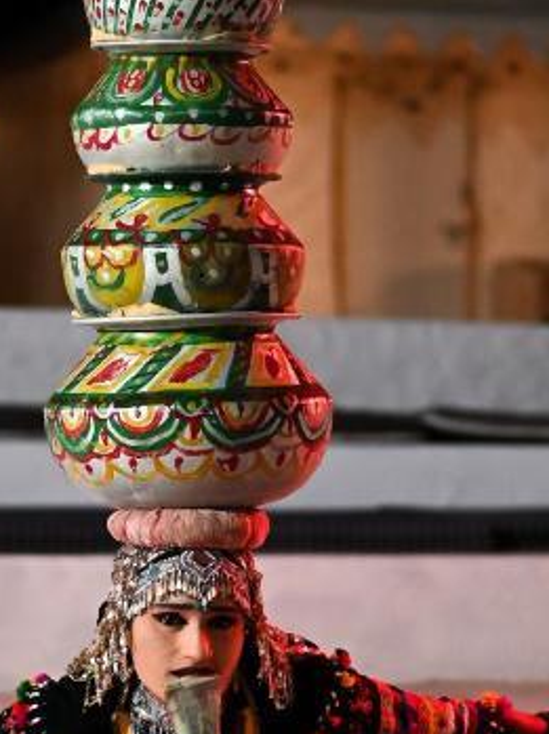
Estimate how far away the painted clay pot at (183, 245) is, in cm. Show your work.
Opposite edges: (61, 255), (305, 257)
Physical size ≈ 35.8 cm
Size in the image = √((305 - 61)² + (257 - 255)²) = 244 px
Focal length ≈ 2880 px
Depth = focal length × physical size / size in the image = 2880 × 35.8 / 244 = 422.6 cm
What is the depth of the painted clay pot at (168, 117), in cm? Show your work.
Opposite edges: (72, 118), (292, 119)
Physical size ≈ 32.4 cm
Size in the image = √((292 - 72)² + (119 - 118)²) = 220 px
Depth = focal length × physical size / size in the image = 2880 × 32.4 / 220 = 424.1 cm
